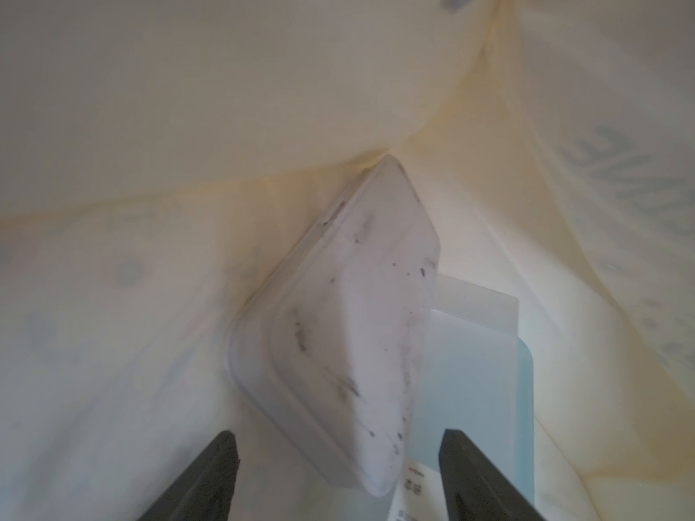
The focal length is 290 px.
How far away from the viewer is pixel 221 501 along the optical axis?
0.078 m

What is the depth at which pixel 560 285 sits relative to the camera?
8.87 inches

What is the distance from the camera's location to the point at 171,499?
2.41 inches

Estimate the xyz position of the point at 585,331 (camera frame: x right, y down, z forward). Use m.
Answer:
(0.184, 0.052, 0.230)

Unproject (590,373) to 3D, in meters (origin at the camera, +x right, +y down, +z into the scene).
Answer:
(0.197, 0.086, 0.239)

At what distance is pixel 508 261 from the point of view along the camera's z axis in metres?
0.237

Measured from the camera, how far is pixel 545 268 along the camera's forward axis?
226 mm

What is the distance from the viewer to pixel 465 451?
0.257 ft

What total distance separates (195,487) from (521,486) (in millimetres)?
169

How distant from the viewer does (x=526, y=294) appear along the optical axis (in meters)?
0.241

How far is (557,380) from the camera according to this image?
25.7cm

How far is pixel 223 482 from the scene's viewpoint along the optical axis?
0.078 m

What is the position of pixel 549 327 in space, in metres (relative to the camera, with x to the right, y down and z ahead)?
(0.165, 0.052, 0.242)
